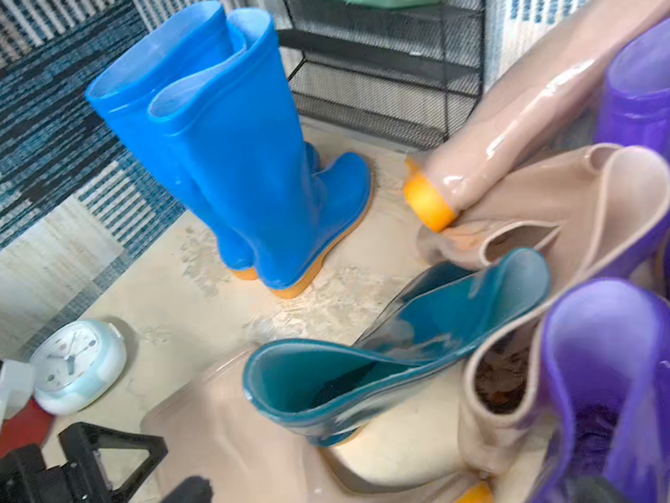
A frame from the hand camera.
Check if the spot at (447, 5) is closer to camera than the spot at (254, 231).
no
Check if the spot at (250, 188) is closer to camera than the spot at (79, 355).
yes
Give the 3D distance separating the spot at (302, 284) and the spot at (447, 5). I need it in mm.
They're about 378 millimeters apart.
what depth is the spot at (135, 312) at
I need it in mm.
I'd estimate 586 millimeters.
